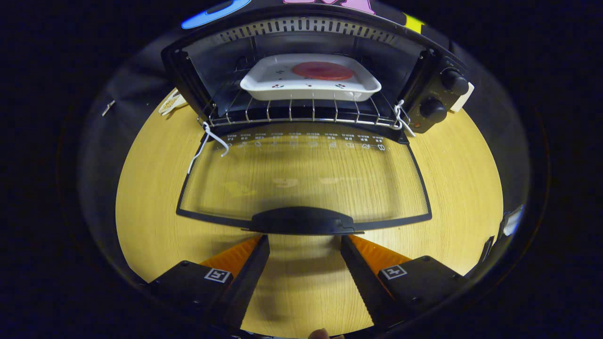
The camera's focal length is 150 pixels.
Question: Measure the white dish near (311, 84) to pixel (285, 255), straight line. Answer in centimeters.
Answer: 20.8

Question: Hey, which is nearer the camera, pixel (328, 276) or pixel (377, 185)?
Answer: pixel (328, 276)

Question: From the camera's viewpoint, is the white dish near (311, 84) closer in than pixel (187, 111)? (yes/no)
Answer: Yes.

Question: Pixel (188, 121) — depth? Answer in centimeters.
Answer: 23.0

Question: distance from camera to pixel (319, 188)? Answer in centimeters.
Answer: 17.0

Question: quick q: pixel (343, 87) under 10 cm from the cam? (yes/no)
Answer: No.

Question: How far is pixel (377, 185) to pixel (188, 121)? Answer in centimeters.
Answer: 36.2

